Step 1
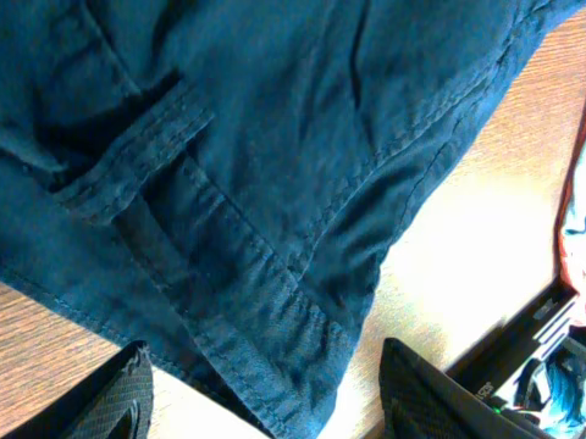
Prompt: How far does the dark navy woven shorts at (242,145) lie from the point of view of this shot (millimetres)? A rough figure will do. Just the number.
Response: 107

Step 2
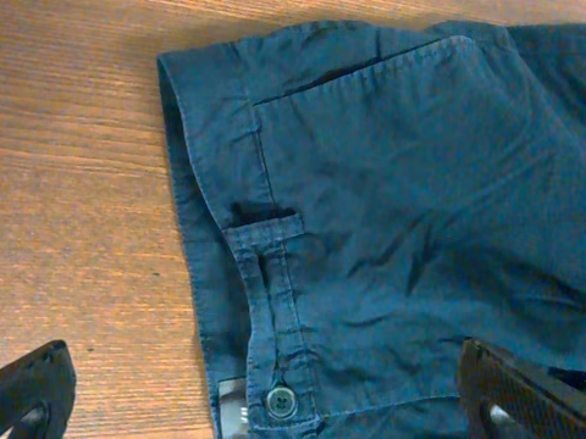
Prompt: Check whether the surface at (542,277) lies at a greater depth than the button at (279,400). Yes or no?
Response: Yes.

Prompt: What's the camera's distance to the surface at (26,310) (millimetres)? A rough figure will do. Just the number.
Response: 200

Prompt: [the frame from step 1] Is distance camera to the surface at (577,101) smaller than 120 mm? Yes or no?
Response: No.

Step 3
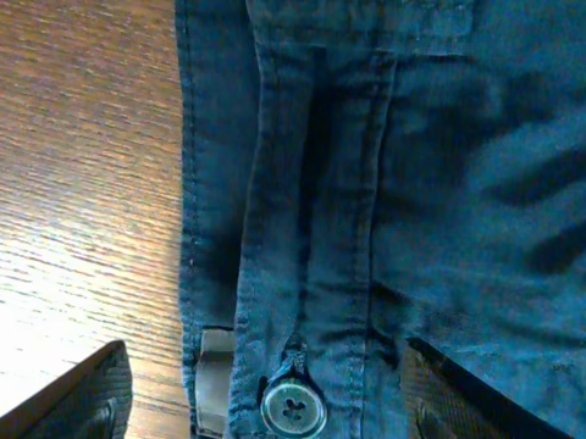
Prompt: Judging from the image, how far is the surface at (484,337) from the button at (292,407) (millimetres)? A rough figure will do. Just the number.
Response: 57

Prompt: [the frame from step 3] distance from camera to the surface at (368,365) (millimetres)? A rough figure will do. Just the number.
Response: 114

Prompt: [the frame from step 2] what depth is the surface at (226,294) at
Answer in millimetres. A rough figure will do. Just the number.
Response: 226

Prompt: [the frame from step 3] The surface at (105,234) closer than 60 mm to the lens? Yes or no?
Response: No.

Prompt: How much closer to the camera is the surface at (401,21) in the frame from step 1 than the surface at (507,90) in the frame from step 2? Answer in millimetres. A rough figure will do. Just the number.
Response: 129

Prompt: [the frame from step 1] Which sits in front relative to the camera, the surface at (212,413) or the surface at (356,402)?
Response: surface at (212,413)

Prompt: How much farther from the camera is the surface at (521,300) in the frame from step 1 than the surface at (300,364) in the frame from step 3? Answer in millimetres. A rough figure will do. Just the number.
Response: 261

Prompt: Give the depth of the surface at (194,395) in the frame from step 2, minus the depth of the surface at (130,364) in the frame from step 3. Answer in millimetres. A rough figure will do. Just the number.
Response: 96

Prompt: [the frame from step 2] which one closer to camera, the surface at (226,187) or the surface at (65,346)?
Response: surface at (65,346)

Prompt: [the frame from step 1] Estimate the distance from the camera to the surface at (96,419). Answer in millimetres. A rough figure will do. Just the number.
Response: 64

